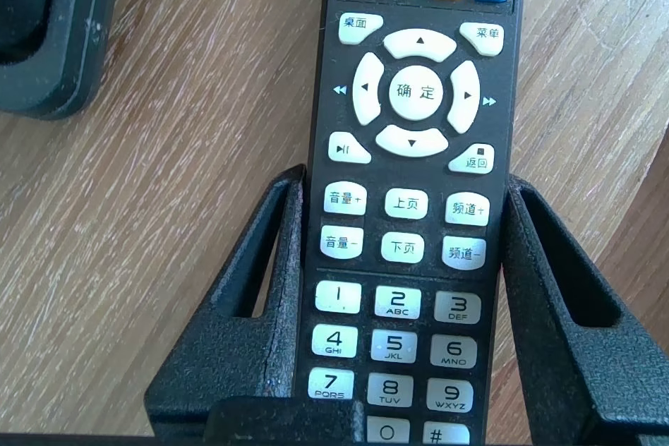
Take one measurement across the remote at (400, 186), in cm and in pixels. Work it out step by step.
Actual size ≈ 4.3 cm
Edge pixels: (307, 178), (505, 195)
Size in pixels = √((505 − 307)² + (195 − 178)²) = 199 px
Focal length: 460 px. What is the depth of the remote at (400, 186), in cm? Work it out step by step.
Depth = focal length × actual size ÷ size in pixels = 460 × 4.3 ÷ 199 = 9.9 cm
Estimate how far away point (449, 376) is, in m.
0.10
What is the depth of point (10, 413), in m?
0.14
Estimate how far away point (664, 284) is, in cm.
22.8
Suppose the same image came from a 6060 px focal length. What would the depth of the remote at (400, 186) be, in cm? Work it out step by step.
Depth = focal length × actual size ÷ size in pixels = 6060 × 4.3 ÷ 199 = 130.9 cm
